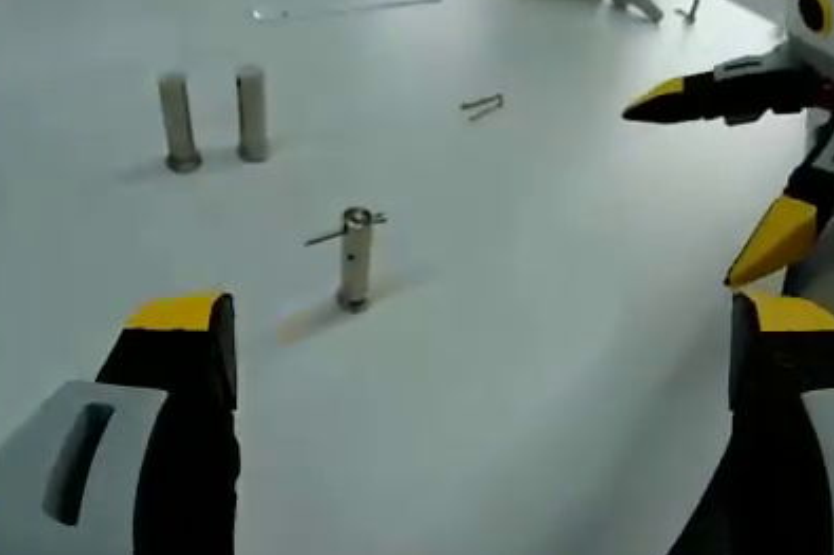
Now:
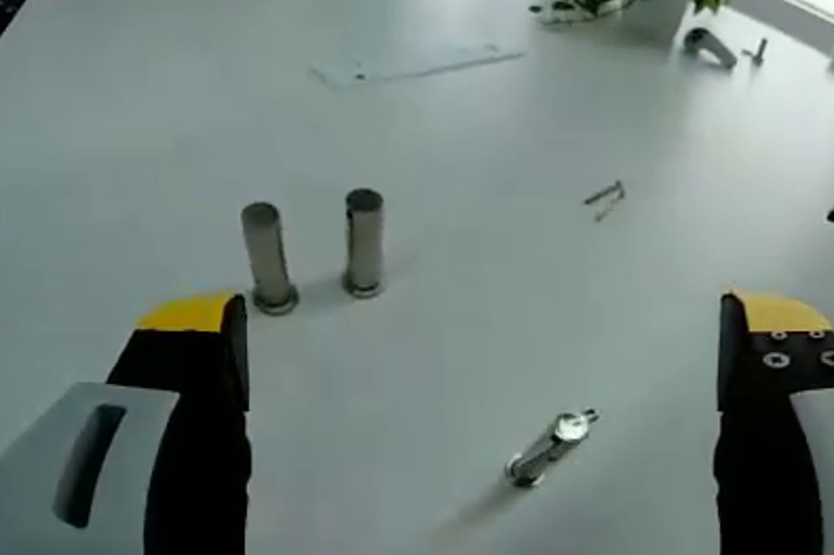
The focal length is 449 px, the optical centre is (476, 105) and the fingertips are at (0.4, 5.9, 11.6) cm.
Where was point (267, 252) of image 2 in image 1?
[177, 119]
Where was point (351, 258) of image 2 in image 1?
[243, 128]
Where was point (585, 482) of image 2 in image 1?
[407, 301]
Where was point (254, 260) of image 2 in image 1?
[168, 127]
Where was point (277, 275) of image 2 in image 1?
[185, 139]
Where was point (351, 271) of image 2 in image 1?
[244, 140]
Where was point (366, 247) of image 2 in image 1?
[253, 114]
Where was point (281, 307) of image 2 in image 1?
[187, 164]
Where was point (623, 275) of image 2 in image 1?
[486, 163]
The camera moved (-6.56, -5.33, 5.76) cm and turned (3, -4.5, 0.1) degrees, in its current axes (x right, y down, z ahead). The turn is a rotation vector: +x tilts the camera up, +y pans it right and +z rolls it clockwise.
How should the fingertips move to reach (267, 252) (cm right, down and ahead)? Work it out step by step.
Match in image 1: (177, 119)
Lens distortion: too large to triangulate
Depth ≈ 18.9 cm
Right of the camera ≈ -9.9 cm
Down from the camera ≈ 7.0 cm
From the fingertips = (right, down, depth) - fingertips = (-9.9, 7.0, 18.9) - (0.4, 5.9, 11.6) = (-10.3, 1.1, 7.3) cm
Would closing now pinch that exact spot? no
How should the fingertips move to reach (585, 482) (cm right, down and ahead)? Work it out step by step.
Match in image 1: (407, 301)
Lens distortion: too large to triangulate
Depth ≈ 14.9 cm
Right of the camera ≈ 5.1 cm
Down from the camera ≈ 17.5 cm
From the fingertips = (right, down, depth) - fingertips = (5.1, 17.5, 14.9) - (0.4, 5.9, 11.6) = (4.7, 11.6, 3.3) cm
Would closing now pinch that exact spot? no
